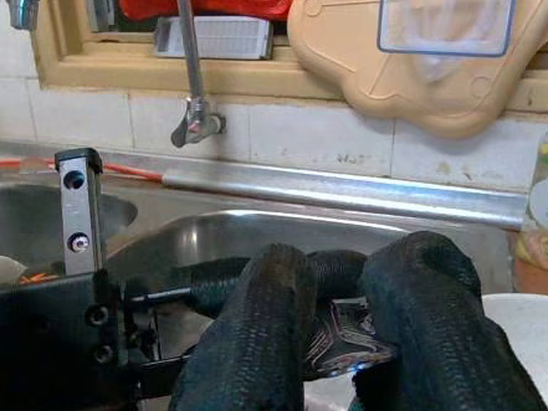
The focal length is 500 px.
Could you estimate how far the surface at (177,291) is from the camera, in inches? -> 6.0 in.
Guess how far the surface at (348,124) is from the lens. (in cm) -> 59.5 cm.
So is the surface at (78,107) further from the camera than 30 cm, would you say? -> Yes.
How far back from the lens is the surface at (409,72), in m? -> 0.531 m.
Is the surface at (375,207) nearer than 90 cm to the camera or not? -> Yes.
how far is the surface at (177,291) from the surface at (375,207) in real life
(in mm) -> 443 mm.
